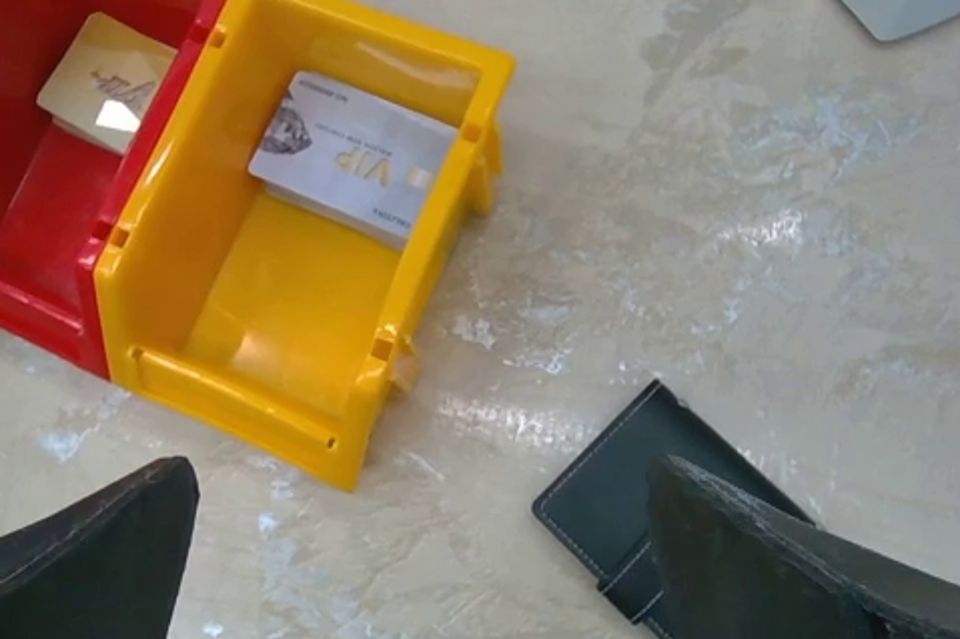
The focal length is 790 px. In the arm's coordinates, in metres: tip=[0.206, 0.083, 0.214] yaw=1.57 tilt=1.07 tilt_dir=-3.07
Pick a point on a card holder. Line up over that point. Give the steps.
Card holder: at (594, 507)
Where the gripper would land: (488, 509)
Error right in the picture: about 0.045 m
Error up in the picture: about 0.000 m
Picture right, in the arm's axes = (cos(yaw), sin(yaw)) = (cos(1.57), sin(1.57)) = (0.001, 1.000)
Picture up, in the arm's axes = (-sin(yaw), cos(yaw)) = (-1.000, 0.001)
Move = error right * picture right + error up * picture up = 0.045 * (0.001, 1.000) + 0.000 * (-1.000, 0.001) = (0.000, 0.045) m
Target = tip + move = (0.206, 0.083) + (0.000, 0.045) = (0.206, 0.128) m
Distance to move = sqrt(0.000^2 + 0.045^2) = 0.045 m
Lined up already (within 0.02 m)? 0.045 >= 0.02, so no
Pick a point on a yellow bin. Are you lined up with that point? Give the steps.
Yellow bin: at (255, 317)
Where the gripper would land: (488, 509)
Error right in the picture: about -0.106 m
Error up in the picture: about 0.089 m
Picture right, in the arm's axes = (cos(yaw), sin(yaw)) = (cos(1.57), sin(1.57)) = (0.001, 1.000)
Picture up, in the arm's axes = (-sin(yaw), cos(yaw)) = (-1.000, 0.001)
Move = error right * picture right + error up * picture up = -0.106 * (0.001, 1.000) + 0.089 * (-1.000, 0.001) = (-0.089, -0.106) m
Target = tip + move = (0.206, 0.083) + (-0.089, -0.106) = (0.117, -0.023) m
Distance to move = sqrt((-0.089)^2 + (-0.106)^2) = 0.138 m
Lined up (within 0.02 m)? 0.138 >= 0.02, so no
